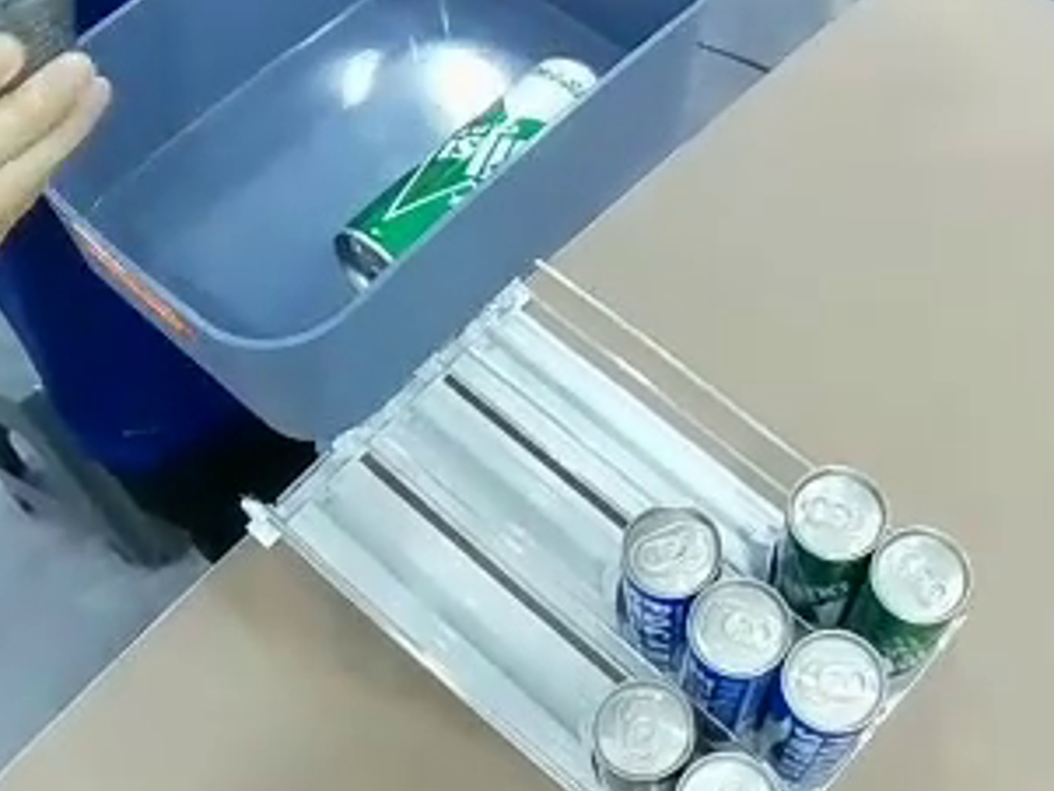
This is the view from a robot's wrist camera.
Which way across the photo must the green can @ 912,603 be dragged so that it reaches the blue beverage can @ 740,621? Answer right or left. Answer: left
Is the blue beverage can @ 740,621 thinner than 60 millimeters in width? Write 1 for yes and 0 for no. Answer: 1
